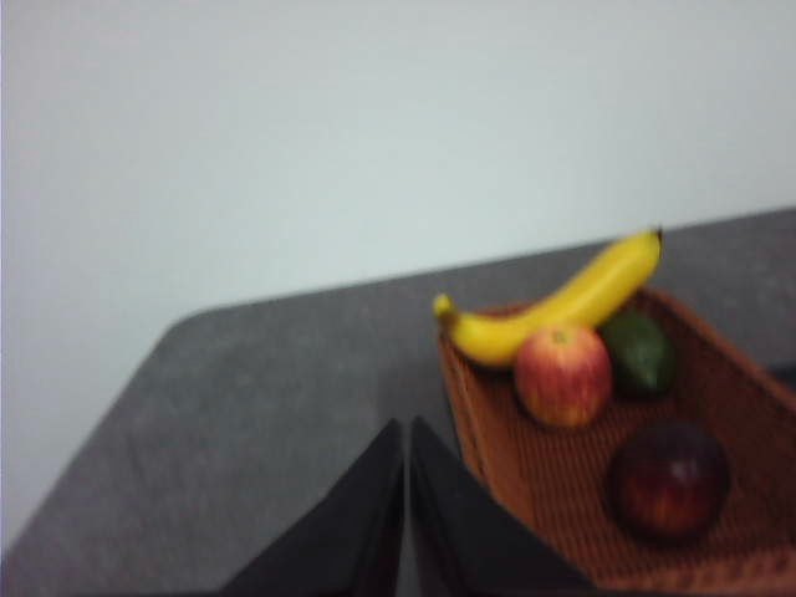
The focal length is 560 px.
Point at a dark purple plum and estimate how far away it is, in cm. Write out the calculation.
Position in the image: (668, 481)
Edge pixels: (666, 419), (666, 541)
Size in pixels = 541 - 419 = 122 px
Real size ≈ 6.3 cm
Depth = focal length * real size / size in pixels = 560 * 6.3 / 122 = 28.9 cm
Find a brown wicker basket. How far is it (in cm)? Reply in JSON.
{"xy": [738, 398], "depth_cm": 36.4}
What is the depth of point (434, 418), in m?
0.470
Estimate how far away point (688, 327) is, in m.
0.423
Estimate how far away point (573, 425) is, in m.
0.399
